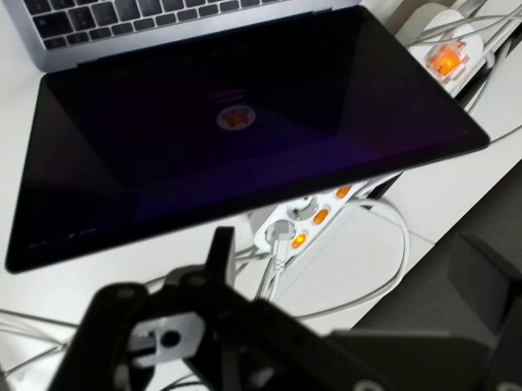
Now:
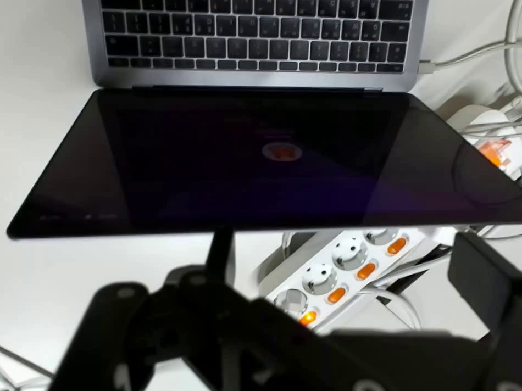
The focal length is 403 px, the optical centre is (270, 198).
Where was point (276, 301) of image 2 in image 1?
[266, 235]
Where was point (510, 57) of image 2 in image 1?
out of view
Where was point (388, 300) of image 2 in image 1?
[370, 206]
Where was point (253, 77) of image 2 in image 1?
[195, 26]
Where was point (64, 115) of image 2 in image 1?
[19, 108]
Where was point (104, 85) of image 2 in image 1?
[49, 69]
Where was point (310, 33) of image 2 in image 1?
out of view
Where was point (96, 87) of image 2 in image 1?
[42, 72]
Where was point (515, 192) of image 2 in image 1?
[461, 117]
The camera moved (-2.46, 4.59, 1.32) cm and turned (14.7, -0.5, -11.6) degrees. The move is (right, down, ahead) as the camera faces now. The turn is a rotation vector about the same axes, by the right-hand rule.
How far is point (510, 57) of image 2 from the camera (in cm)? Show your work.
In image 1: out of view, so can't triangulate
Depth by eye ≈ 40.5 cm
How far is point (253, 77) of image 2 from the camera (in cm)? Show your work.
In image 1: (195, 26)
Lens distortion: small
Without the rotation = (195, 26) rotated by (-14.7, 0.5, 11.6) degrees = (227, 128)
Parallax in y = 128 − 77 = 51 px
Pixels from centre = 128 − 198 = -70 px
Depth = (focal length × move down − pixels from centre × move ahead) / parallax = (403 × 4.59 − (-70) × 1.32) / 51 = (1849.77 − (-92.4)) / 51 = 1942.17 / 51 = 38.1 cm
